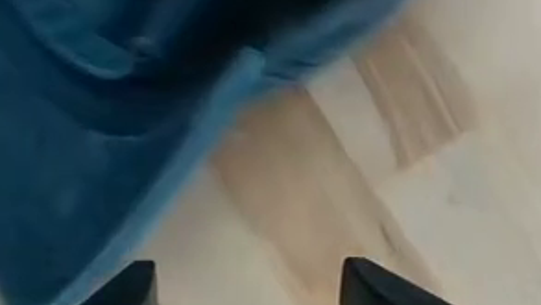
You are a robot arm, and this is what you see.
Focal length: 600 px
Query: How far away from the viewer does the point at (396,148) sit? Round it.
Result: about 20 cm
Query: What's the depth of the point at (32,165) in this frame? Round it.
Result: about 22 cm
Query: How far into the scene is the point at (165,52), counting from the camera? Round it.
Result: about 22 cm
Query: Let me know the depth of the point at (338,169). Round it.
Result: about 21 cm
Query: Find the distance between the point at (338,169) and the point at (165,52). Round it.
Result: about 8 cm
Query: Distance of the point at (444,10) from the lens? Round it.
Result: about 21 cm
